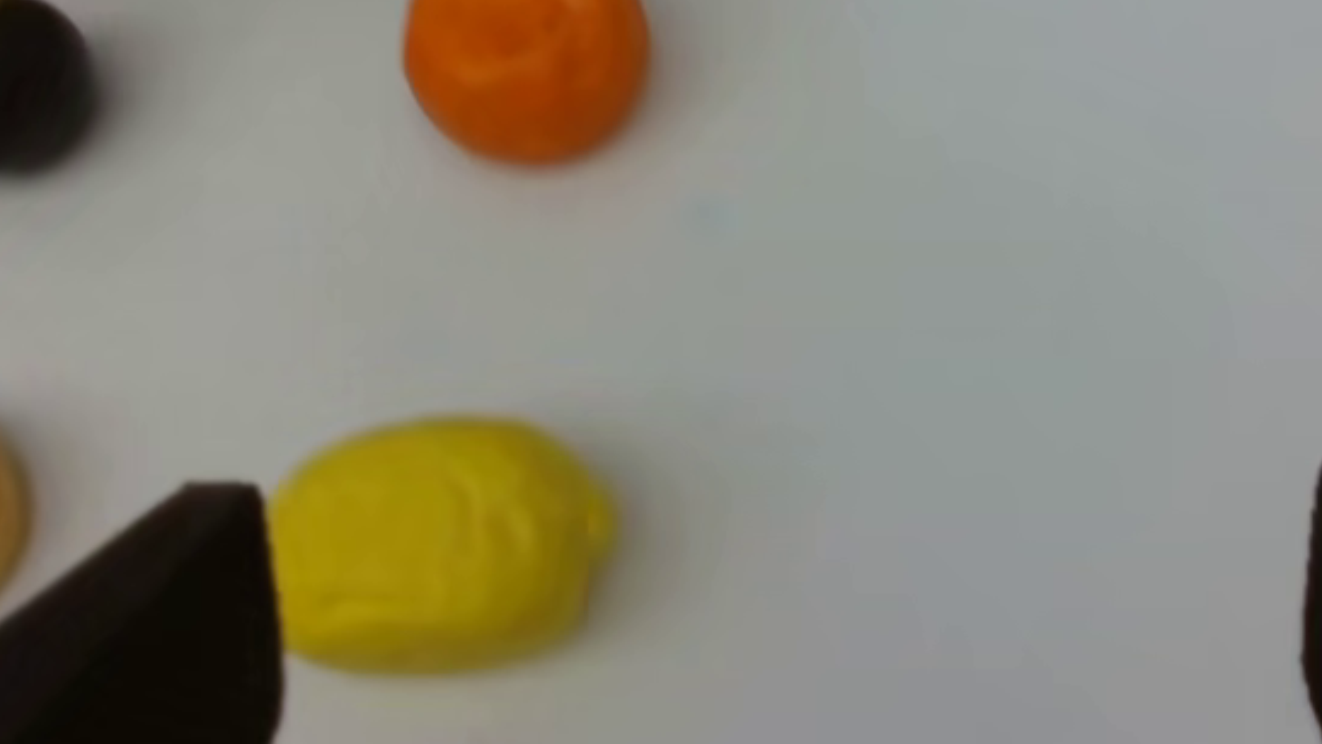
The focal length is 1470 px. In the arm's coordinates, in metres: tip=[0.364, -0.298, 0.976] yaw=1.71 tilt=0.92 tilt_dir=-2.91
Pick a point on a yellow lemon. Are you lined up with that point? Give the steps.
Yellow lemon: at (439, 546)
Spot straight below the gripper: below the image
Gap right in the image ≈ -0.087 m
Gap up in the image ≈ 0.055 m
Image right, in the arm's axes = (cos(yaw), sin(yaw)) = (cos(1.71), sin(1.71)) = (-0.139, 0.990)
Image up, in the arm's axes = (-sin(yaw), cos(yaw)) = (-0.990, -0.139)
Move = gap right · image right + gap up · image up = -0.087 · (-0.139, 0.990) + 0.055 · (-0.990, -0.139) = (-0.042, -0.094) m
Goal = tip + move = (0.364, -0.298) + (-0.042, -0.094) = (0.322, -0.392) m
Length of the move = √((-0.042)² + (-0.094)²) = 0.103 m
Lined up (within 0.02 m)? 0.103 ≥ 0.02, so no
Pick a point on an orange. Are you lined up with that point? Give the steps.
Orange: at (526, 37)
Spot straight below the gripper: below the image
Gap right in the image ≈ -0.082 m
Gap up in the image ≈ 0.201 m
Image right, in the arm's axes = (cos(yaw), sin(yaw)) = (cos(1.71), sin(1.71)) = (-0.139, 0.990)
Image up, in the arm's axes = (-sin(yaw), cos(yaw)) = (-0.990, -0.139)
Move = gap right · image right + gap up · image up = -0.082 · (-0.139, 0.990) + 0.201 · (-0.990, -0.139) = (-0.188, -0.109) m
Goal = tip + move = (0.364, -0.298) + (-0.188, -0.109) = (0.176, -0.407) m
Length of the move = √((-0.188)² + (-0.109)²) = 0.217 m
Lined up (within 0.02 m)? 0.217 ≥ 0.02, so no
